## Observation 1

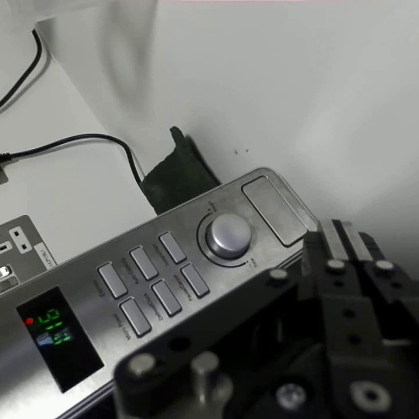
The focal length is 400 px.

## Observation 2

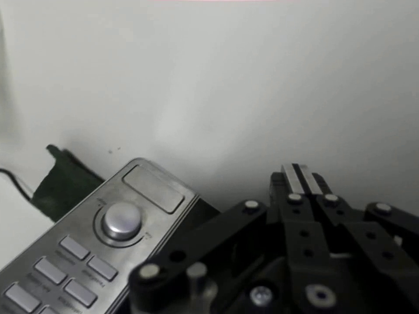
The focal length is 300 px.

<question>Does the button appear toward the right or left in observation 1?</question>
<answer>Left.</answer>
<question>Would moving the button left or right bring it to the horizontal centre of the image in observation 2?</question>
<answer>Right.</answer>
